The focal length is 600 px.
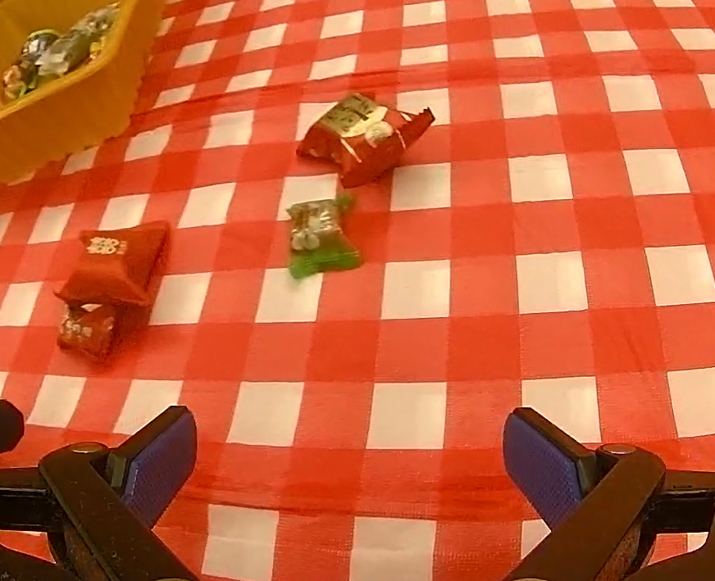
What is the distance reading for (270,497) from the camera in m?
0.215

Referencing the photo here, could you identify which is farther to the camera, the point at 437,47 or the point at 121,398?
the point at 437,47

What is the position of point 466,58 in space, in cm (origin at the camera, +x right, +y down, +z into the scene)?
(6.3, -13.4, 33.5)

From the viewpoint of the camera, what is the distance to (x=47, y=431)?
0.844ft

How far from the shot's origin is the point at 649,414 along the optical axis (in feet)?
0.655

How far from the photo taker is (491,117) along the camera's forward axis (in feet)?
0.986

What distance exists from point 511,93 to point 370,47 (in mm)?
103

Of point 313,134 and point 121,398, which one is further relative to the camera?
point 313,134

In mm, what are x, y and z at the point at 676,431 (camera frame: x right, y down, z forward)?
(112, 50, 193)

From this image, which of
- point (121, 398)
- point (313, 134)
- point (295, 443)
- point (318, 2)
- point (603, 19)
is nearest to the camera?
point (295, 443)

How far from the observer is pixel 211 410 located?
0.245 metres

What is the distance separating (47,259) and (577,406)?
0.950ft

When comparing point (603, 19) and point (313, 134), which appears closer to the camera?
point (313, 134)

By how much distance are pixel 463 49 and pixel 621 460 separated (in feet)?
0.998

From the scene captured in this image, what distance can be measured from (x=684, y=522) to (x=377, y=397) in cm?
15.5

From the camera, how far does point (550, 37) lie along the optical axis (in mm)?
329

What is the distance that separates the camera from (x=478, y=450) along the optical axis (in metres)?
0.209

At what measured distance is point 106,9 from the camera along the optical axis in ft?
1.535

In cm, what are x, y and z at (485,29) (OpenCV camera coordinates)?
(7.9, -16.0, 34.9)

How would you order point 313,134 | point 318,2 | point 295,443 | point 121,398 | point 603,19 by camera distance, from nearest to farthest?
point 295,443 → point 121,398 → point 313,134 → point 603,19 → point 318,2

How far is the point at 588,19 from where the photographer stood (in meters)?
0.334

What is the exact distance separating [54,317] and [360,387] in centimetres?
17.5

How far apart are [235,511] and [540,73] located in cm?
26.6
